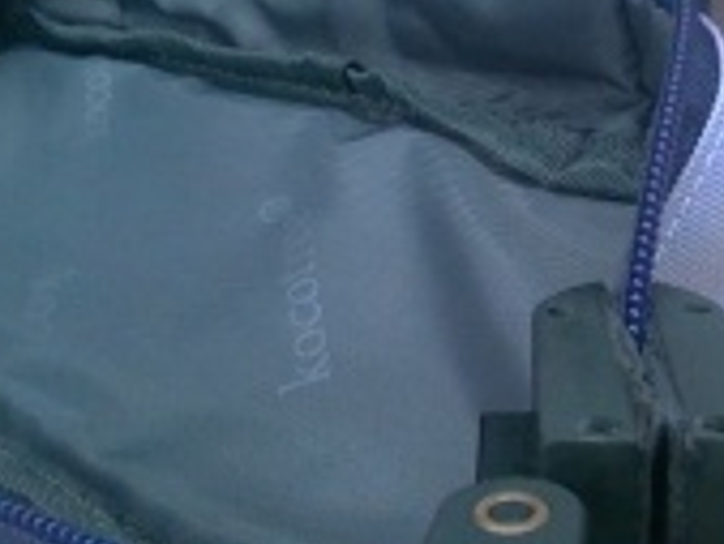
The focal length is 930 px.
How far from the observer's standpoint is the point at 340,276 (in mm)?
167

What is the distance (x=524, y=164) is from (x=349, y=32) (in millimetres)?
58

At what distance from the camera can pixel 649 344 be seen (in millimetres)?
93

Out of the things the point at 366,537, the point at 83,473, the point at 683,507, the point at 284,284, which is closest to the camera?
the point at 683,507

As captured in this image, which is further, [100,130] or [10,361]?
[100,130]

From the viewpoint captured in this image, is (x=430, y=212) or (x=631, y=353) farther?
(x=430, y=212)

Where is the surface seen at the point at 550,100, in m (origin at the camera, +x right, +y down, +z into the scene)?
(0.039, -0.035, 0.188)

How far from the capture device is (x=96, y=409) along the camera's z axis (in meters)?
0.158

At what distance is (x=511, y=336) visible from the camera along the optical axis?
147 mm

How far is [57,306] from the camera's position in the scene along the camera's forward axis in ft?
0.598

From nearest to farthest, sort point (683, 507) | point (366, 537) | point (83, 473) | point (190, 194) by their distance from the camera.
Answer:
point (683, 507)
point (366, 537)
point (83, 473)
point (190, 194)

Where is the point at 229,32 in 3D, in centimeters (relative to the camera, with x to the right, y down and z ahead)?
(-2.9, -5.6, 22.9)

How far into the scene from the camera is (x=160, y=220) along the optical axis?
0.627ft

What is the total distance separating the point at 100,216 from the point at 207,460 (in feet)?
0.247

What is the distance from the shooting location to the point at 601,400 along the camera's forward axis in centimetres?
8.1

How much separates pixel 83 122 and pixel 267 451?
11.4 centimetres

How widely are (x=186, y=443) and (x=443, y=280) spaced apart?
4.9 cm

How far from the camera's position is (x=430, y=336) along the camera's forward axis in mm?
150

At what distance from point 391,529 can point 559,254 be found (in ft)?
0.213

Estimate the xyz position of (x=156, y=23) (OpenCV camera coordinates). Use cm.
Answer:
(-4.8, -6.0, 24.0)

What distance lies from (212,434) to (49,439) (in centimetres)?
2.9

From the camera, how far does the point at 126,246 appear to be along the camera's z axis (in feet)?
0.619

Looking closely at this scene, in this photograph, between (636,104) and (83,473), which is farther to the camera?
(636,104)
